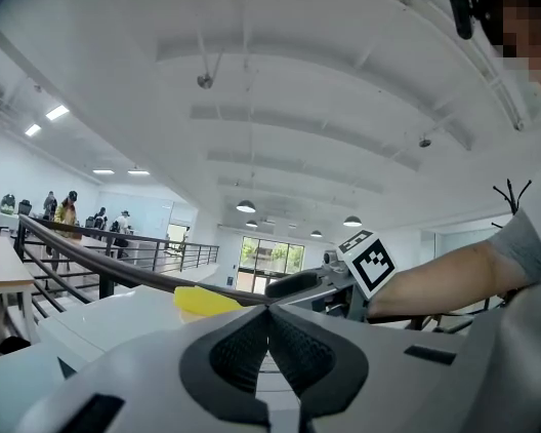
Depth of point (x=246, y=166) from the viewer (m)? In camera coordinates, point (x=246, y=166) has a depth of 4.493m.
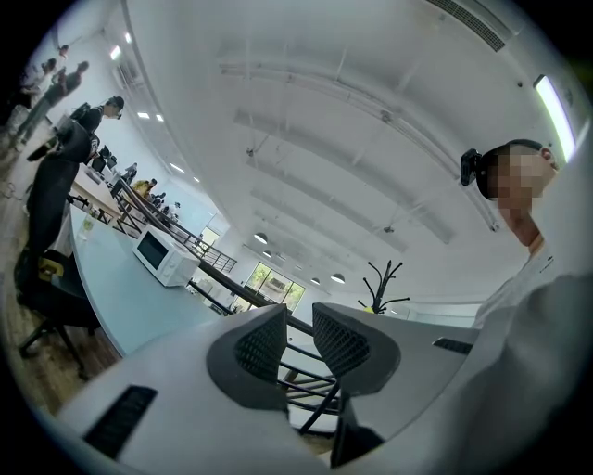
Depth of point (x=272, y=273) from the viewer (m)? In camera coordinates, point (x=272, y=273) has a depth of 8.078m.
